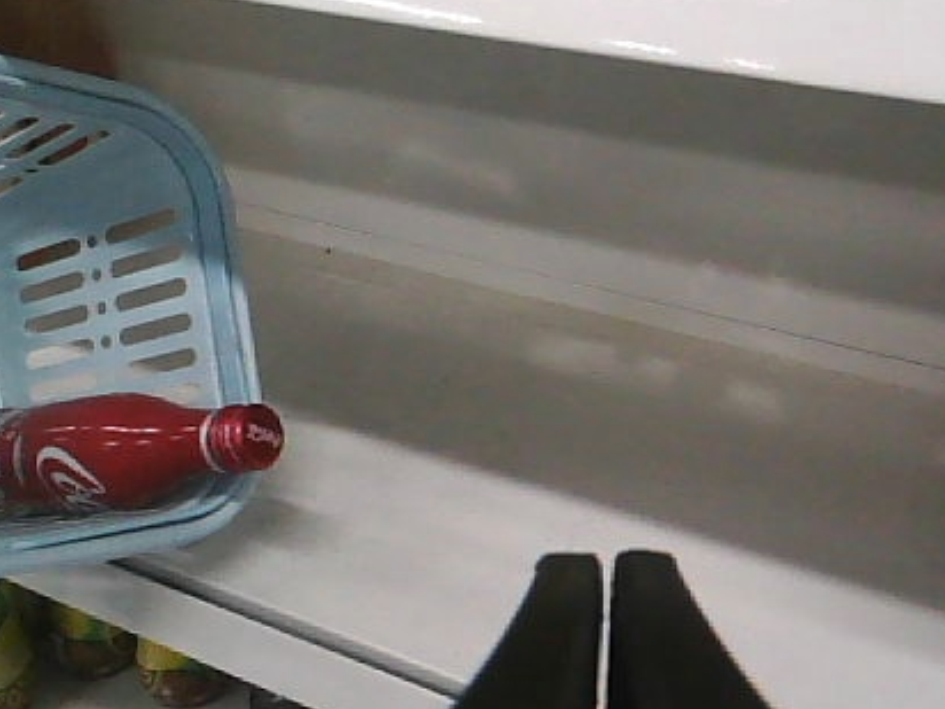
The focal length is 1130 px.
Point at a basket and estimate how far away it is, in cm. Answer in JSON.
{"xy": [56, 267], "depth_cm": 58.7}
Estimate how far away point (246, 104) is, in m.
0.858
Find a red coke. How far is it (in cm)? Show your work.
Position in the image: (97, 455)
Endpoints: (95, 398), (107, 510)
Size in pixels = √((107 - 95)² + (510 - 398)²) = 113 px
True size ≈ 5.1 cm
Distance = focal length · true size / size in pixels = 1130 · 5.1 / 113 = 51.0 cm
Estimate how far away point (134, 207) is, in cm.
57.0
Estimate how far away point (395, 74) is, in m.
0.776
